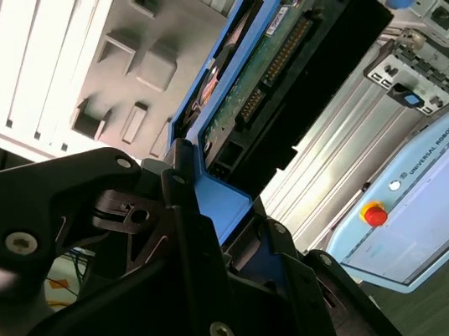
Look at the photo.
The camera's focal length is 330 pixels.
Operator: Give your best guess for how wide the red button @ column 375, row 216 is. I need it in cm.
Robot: approximately 2.9 centimetres
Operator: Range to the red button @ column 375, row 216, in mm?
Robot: approximately 473 millimetres
